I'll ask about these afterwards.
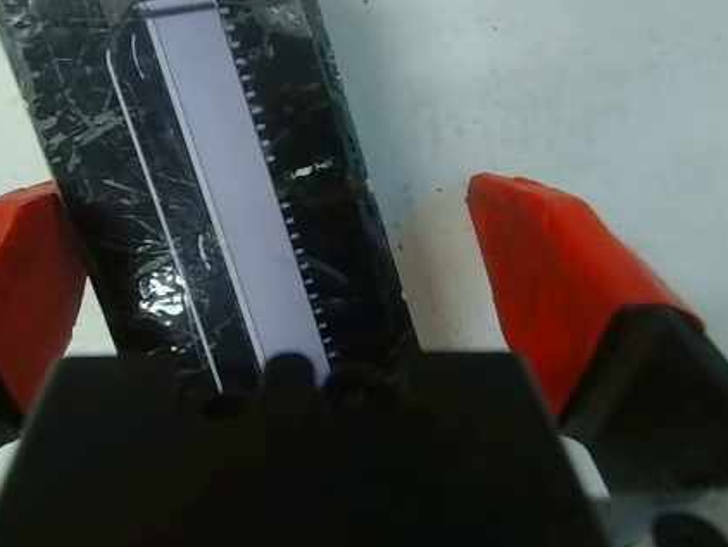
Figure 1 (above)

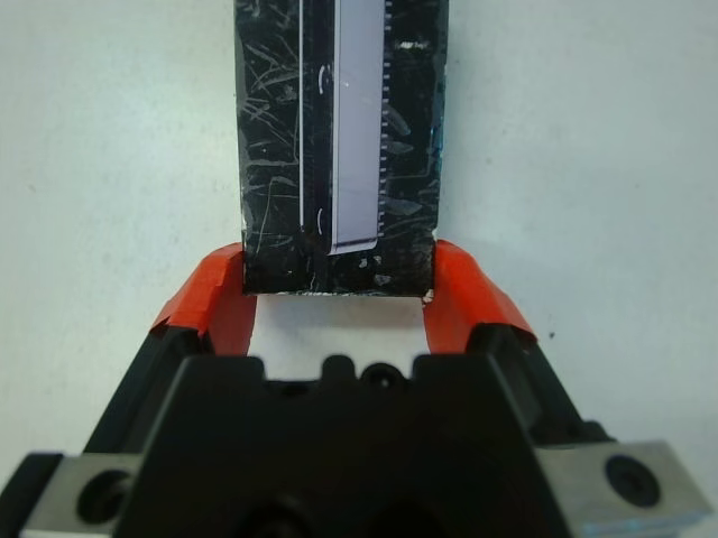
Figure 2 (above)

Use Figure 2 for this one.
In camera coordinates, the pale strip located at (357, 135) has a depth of 9.6 cm.
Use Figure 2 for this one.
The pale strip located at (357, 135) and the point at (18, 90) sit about 14.6 cm from each other.
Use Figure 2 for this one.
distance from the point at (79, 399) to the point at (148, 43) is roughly 14.2 cm
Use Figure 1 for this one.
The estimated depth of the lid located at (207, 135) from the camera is 9.1 cm.
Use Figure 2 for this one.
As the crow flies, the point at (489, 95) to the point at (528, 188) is 3.8 cm.
